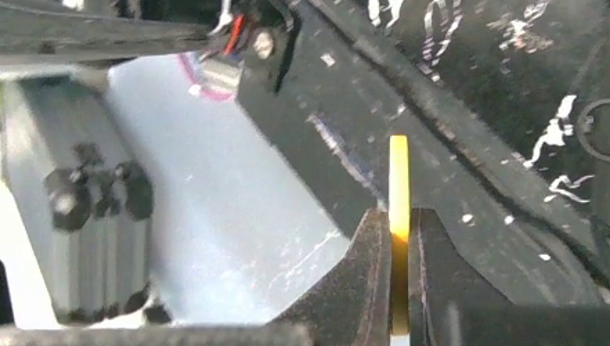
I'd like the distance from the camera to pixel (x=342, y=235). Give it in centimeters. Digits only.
43.4
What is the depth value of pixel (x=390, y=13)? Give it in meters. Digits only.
0.345
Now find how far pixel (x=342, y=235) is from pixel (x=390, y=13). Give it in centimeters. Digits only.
16.6
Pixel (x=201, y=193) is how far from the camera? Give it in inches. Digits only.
25.0
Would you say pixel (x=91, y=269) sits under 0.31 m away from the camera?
no
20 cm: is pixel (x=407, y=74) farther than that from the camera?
yes
